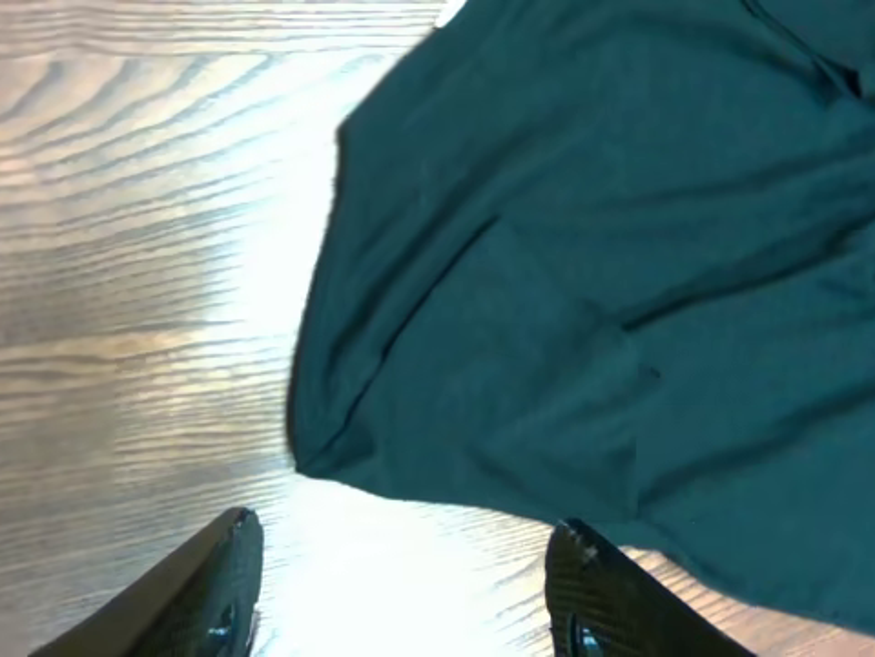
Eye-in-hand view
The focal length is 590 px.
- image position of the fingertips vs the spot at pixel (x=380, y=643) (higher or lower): higher
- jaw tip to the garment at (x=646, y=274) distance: 30 centimetres
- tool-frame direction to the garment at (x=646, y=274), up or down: down
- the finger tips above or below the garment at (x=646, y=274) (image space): below
